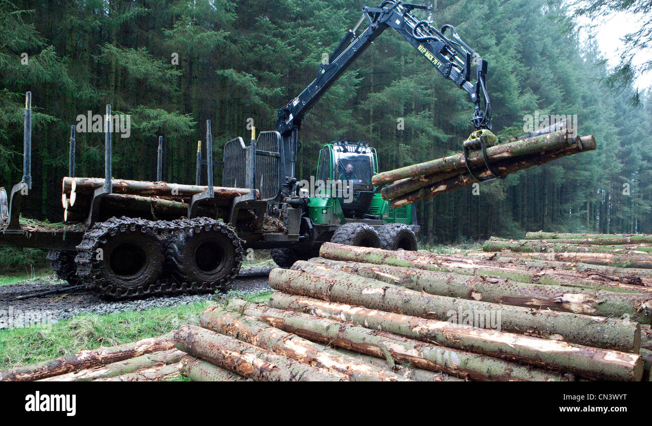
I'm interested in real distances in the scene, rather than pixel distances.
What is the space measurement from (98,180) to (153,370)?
4271mm

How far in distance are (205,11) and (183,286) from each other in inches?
388

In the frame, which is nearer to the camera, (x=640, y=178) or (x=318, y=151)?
(x=318, y=151)

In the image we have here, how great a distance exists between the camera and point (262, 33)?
15.9m

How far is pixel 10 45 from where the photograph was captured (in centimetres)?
1045

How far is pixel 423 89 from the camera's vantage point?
21.9 metres

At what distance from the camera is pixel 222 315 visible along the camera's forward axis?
4395 mm

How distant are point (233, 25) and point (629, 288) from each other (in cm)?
1533

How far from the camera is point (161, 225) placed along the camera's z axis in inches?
305

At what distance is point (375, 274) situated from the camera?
15.9 ft

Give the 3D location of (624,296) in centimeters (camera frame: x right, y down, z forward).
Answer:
(229, 64, 347)

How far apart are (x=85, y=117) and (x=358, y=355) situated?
36.6ft

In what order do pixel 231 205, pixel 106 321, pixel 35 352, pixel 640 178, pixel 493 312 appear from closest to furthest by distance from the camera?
pixel 493 312
pixel 35 352
pixel 106 321
pixel 231 205
pixel 640 178

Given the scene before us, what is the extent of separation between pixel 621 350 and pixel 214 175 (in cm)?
1313

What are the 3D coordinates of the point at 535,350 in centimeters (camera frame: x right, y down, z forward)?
(142, 94, 308)

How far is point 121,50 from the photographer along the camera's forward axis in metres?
12.5

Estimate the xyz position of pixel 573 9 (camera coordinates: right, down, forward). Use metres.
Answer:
(7.91, -6.50, 14.51)

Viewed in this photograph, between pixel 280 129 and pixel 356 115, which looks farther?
pixel 356 115

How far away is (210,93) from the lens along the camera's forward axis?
15.6 m

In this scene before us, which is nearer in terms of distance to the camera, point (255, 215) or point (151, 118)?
point (255, 215)

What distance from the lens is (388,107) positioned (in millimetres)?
20609

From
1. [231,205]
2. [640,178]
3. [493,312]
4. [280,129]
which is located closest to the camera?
[493,312]
